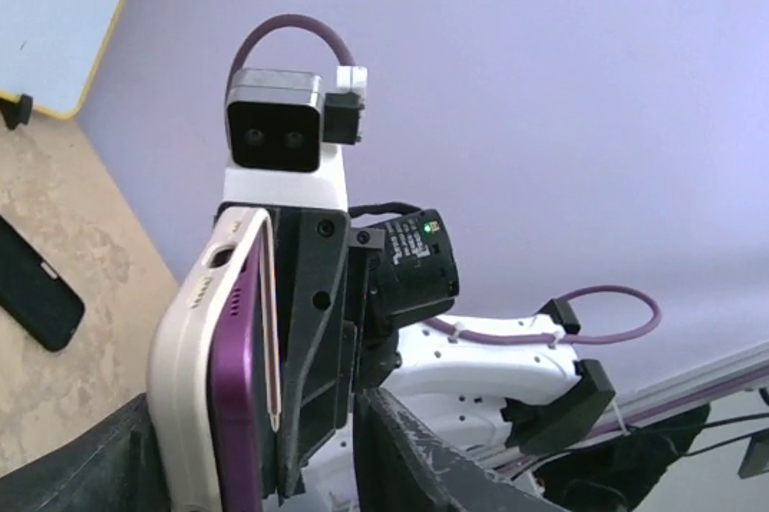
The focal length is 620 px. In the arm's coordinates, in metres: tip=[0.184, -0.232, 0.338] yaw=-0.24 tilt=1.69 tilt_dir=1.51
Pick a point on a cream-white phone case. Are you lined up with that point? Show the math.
Cream-white phone case: pixel (182, 363)
Spot straight below the gripper: left of the image
Gap right in the image ≈ -0.031 m (as if seen from straight overhead; perspective puts the point's pixel right of the landing spot)
Gap up in the image ≈ -0.018 m
Image right, in the arm's axes = (cos(yaw), sin(yaw)) = (cos(-0.24), sin(-0.24)) = (0.971, -0.238)
Image up, in the arm's axes = (-sin(yaw), cos(yaw)) = (0.238, 0.971)
Move = gap right × image right + gap up × image up = -0.031 × (0.971, -0.238) + (-0.018) × (0.238, 0.971) = (-0.034, -0.010) m
New position = tip + move = (0.184, -0.232) + (-0.034, -0.010) = (0.150, -0.242) m
Distance to move = √((-0.034)² + (-0.010)²) = 0.035 m
Lined up (within 0.02 m)? 0.035 ≥ 0.02, so no
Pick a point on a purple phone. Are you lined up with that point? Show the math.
Purple phone: pixel (240, 377)
Spot straight below the gripper: left of the image
Gap right in the image ≈ -0.022 m (as if seen from straight overhead; perspective puts the point's pixel right of the landing spot)
Gap up in the image ≈ -0.019 m
Image right, in the arm's axes = (cos(yaw), sin(yaw)) = (cos(-0.24), sin(-0.24)) = (0.971, -0.238)
Image up, in the arm's axes = (-sin(yaw), cos(yaw)) = (0.238, 0.971)
Move = gap right × image right + gap up × image up = -0.022 × (0.971, -0.238) + (-0.019) × (0.238, 0.971) = (-0.026, -0.013) m
New position = tip + move = (0.184, -0.232) + (-0.026, -0.013) = (0.158, -0.245) m
Distance to move = √((-0.026)² + (-0.013)²) = 0.029 m
Lined up (within 0.02 m)? 0.029 ≥ 0.02, so no
